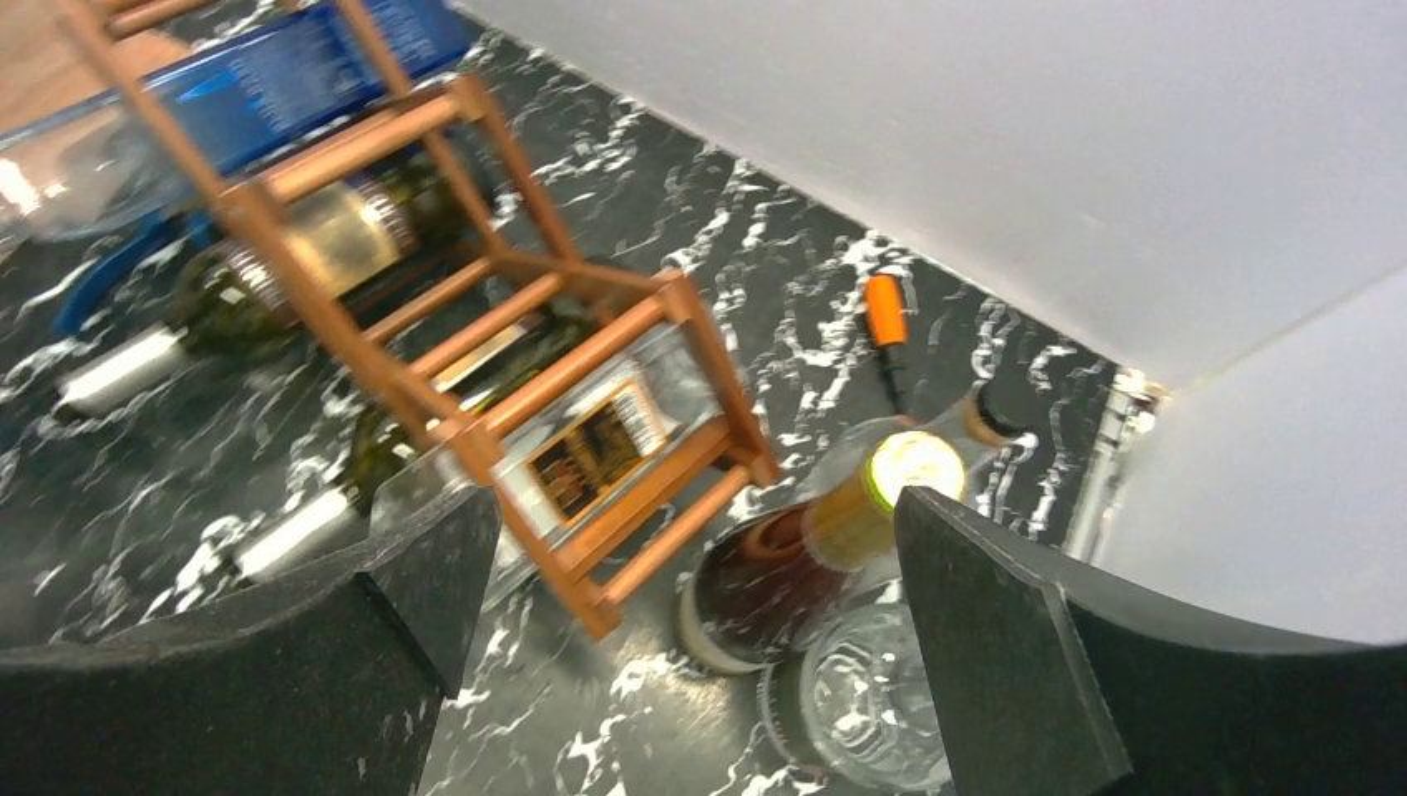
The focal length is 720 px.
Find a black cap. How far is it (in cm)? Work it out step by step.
Location: (1009, 410)
Edge pixels: (985, 383), (1031, 428)
Size in the image = sqrt((1031 - 985)**2 + (428 - 383)**2) = 64 px
Physical size ~ 2.7 cm
Distance = focal length * physical size / size in the image = 720 * 2.7 / 64 = 30.4 cm
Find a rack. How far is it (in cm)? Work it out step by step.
Location: (632, 299)
Edge pixels: (314, 334), (517, 145)
Size in the image = sqrt((517 - 314)**2 + (334 - 145)**2) = 277 px
Physical size ~ 14.0 cm
Distance = focal length * physical size / size in the image = 720 * 14.0 / 277 = 36.4 cm
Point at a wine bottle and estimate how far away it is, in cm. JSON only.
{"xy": [384, 216], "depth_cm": 46.5}
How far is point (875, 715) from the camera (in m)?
0.351
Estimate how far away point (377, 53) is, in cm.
42.4
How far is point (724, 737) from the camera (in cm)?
47.0
